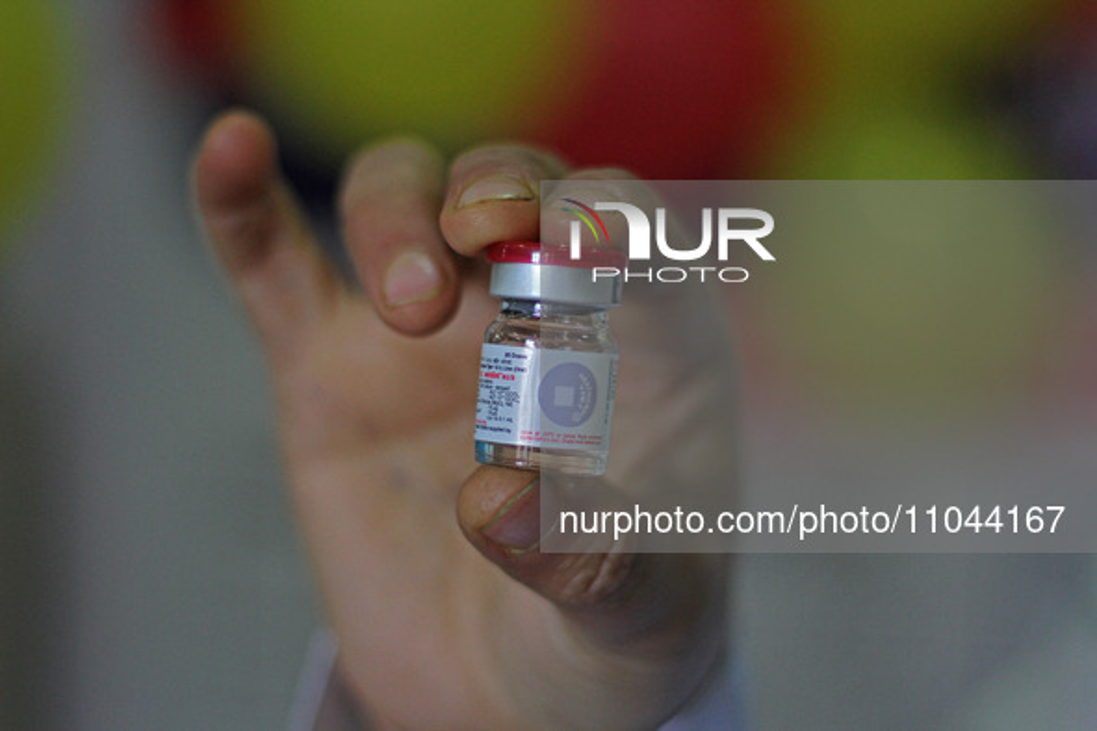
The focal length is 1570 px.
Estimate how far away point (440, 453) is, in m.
0.31
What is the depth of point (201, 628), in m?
0.32
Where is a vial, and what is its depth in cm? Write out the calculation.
Position in the image: (548, 362)
Edge pixels: (544, 468), (552, 249)
Apparent size = √((552 - 544)² + (468 - 249)²) = 219 px
Real size ≈ 3.6 cm
Depth = focal length · real size / apparent size = 1570 · 3.6 / 219 = 25.8 cm
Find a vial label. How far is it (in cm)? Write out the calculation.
Position in the image: (546, 397)
Edge pixels: (479, 394), (611, 401)
Apparent size = √((611 - 479)² + (401 - 394)²) = 132 px
Real size ≈ 2.2 cm
Depth = focal length · real size / apparent size = 1570 · 2.2 / 132 = 26.2 cm
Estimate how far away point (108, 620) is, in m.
0.32
